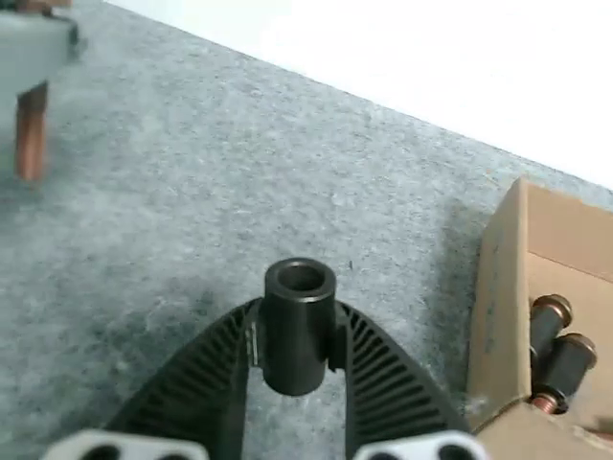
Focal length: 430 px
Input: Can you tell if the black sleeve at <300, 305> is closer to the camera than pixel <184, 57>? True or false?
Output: True.
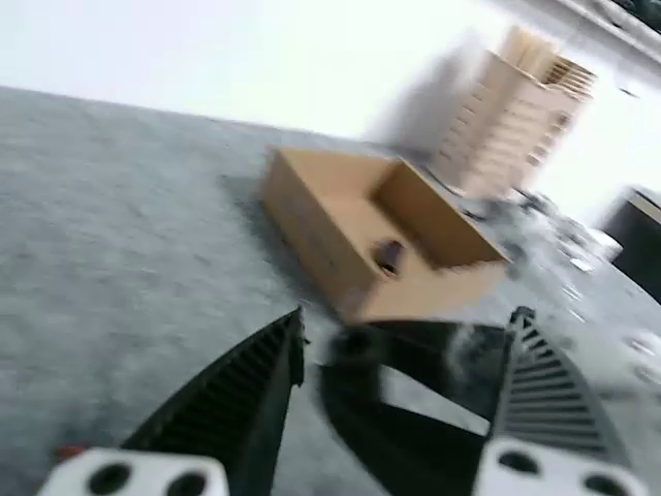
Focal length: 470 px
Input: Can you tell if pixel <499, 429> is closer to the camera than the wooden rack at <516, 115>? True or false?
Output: True.
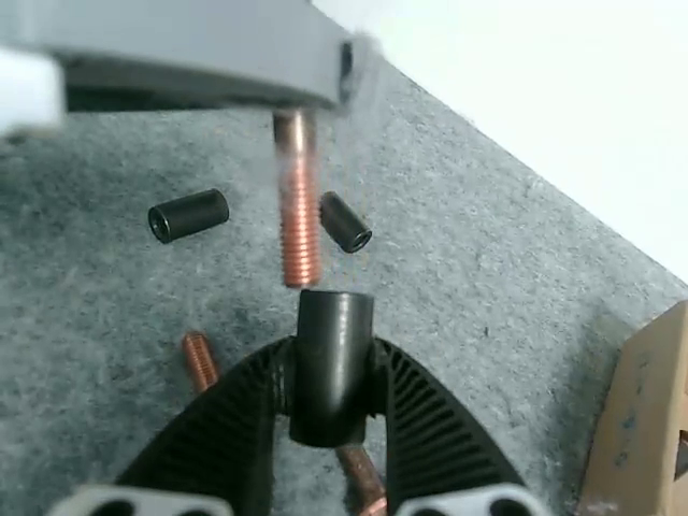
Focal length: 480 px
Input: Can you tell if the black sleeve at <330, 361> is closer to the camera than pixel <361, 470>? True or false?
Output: True.
